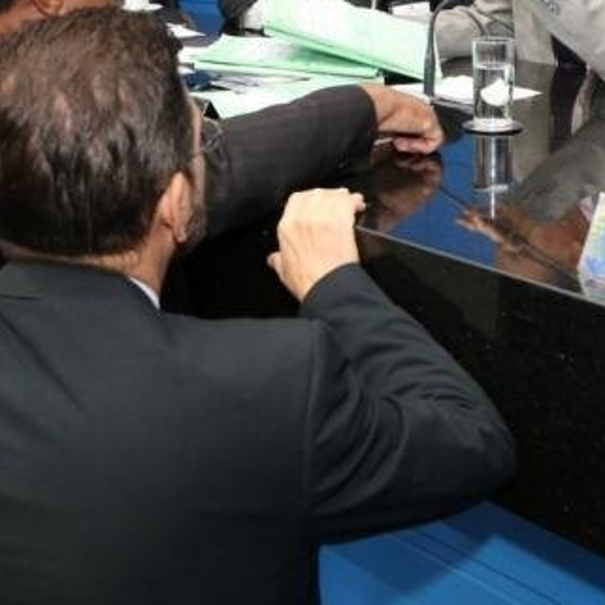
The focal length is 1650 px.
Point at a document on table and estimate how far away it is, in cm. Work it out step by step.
Location: (276, 59)
Endpoints: (198, 53), (377, 72)
Apparent size = sqrt((377 - 198)^2 + (72 - 53)^2) = 180 px
True size: about 30.1 cm
Depth = focal length * true size / apparent size = 1650 * 30.1 / 180 = 275.9 cm
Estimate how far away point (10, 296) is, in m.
1.737
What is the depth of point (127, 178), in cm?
176.1
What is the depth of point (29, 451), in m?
1.670
